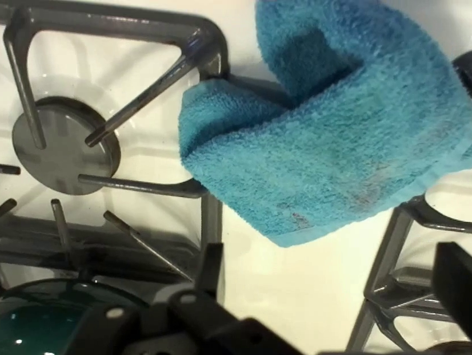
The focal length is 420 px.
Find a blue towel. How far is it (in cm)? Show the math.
Position in the image: (341, 154)
Endpoints: (191, 174), (438, 45)
Apparent span = sqrt((438 - 191)^2 + (174 - 45)^2) = 279 px
Real span: about 14.6 cm
Depth = focal length * real span / apparent span = 420 * 14.6 / 279 = 22.0 cm
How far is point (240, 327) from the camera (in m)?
0.097
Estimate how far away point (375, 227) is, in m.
0.356
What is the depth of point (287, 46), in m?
0.227
